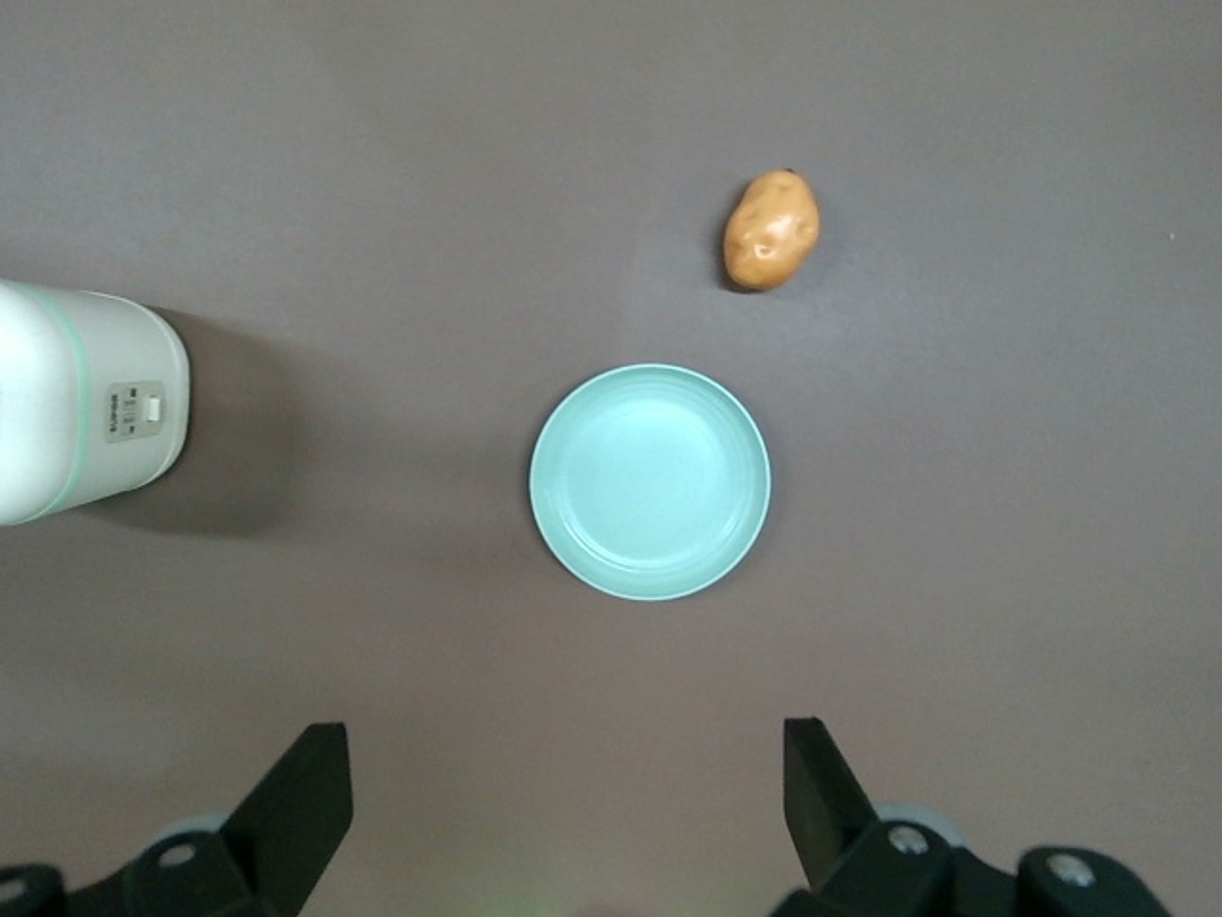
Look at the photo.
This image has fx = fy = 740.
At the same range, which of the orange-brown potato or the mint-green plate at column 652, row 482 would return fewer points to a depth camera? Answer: the orange-brown potato
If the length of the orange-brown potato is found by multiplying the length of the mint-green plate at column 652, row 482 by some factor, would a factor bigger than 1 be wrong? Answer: yes
